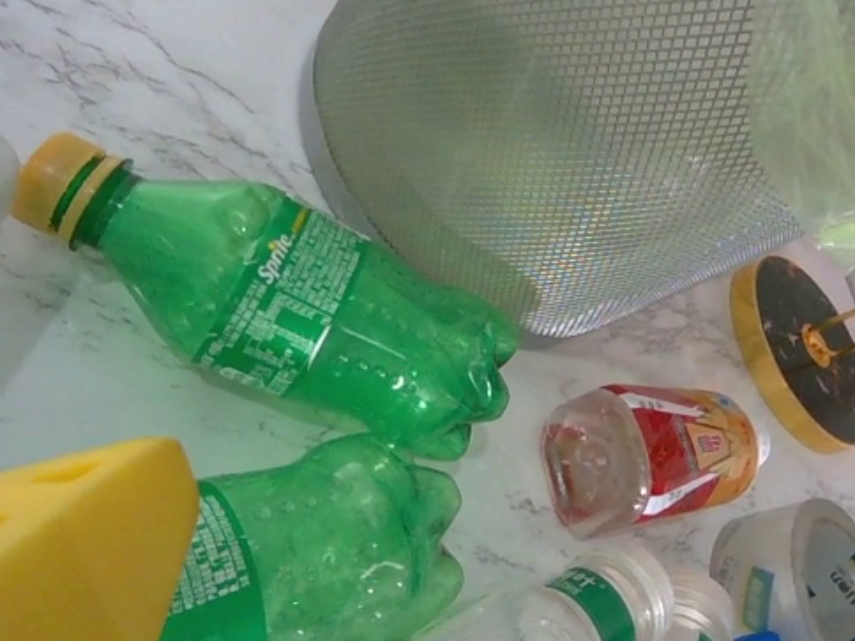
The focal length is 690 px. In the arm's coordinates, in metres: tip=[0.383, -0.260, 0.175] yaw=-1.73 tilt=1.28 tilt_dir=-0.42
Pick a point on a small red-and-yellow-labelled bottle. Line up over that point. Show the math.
Small red-and-yellow-labelled bottle: pixel (650, 454)
Spot straight below the gripper: (245, 595)
Error right in the picture ≈ 0.147 m
Error up in the picture ≈ 0.076 m
Picture right, in the arm's axes = (cos(yaw), sin(yaw)) = (cos(-1.73), sin(-1.73)) = (-0.159, -0.987)
Picture up, in the arm's axes = (-sin(yaw), cos(yaw)) = (0.987, -0.159)
Move = error right × picture right + error up × picture up = 0.147 × (-0.159, -0.987) + 0.076 × (0.987, -0.159) = (0.052, -0.157) m
Target = tip + move = (0.383, -0.260) + (0.052, -0.157) = (0.435, -0.417) m
Length of the move = √(0.052² + (-0.157)²) = 0.165 m
Lined up before the move (within 0.02 m)? 0.165 ≥ 0.02, so no
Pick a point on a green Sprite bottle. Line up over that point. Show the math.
Green Sprite bottle: pixel (308, 309)
Spot straight below the gripper: (245, 595)
Error right in the picture ≈ -0.002 m
Error up in the picture ≈ 0.080 m
Picture right, in the arm's axes = (cos(yaw), sin(yaw)) = (cos(-1.73), sin(-1.73)) = (-0.159, -0.987)
Picture up, in the arm's axes = (-sin(yaw), cos(yaw)) = (0.987, -0.159)
Move = error right × picture right + error up × picture up = -0.002 × (-0.159, -0.987) + 0.080 × (0.987, -0.159) = (0.079, -0.011) m
Target = tip + move = (0.383, -0.260) + (0.079, -0.011) = (0.462, -0.271) m
Length of the move = √(0.079² + (-0.011)²) = 0.080 m
Lined up before the move (within 0.02 m)? 0.080 ≥ 0.02, so no
